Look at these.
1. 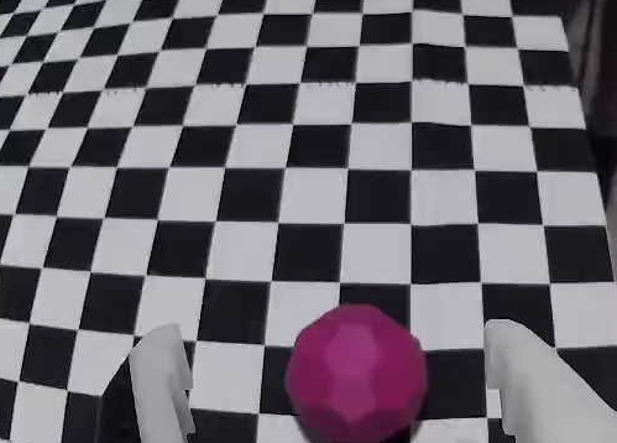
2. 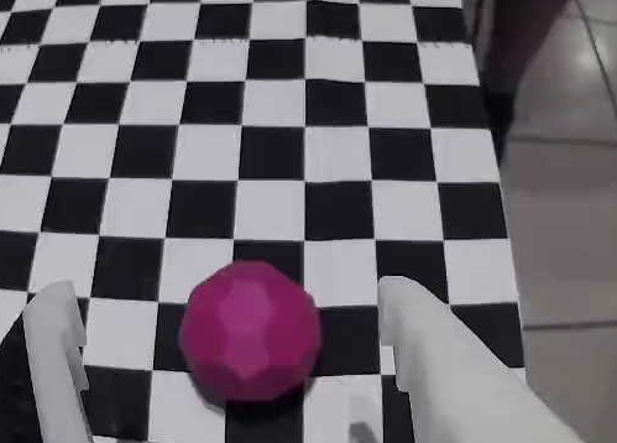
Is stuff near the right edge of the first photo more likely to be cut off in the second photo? no
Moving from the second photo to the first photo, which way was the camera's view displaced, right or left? left
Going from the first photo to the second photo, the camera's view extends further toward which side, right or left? right
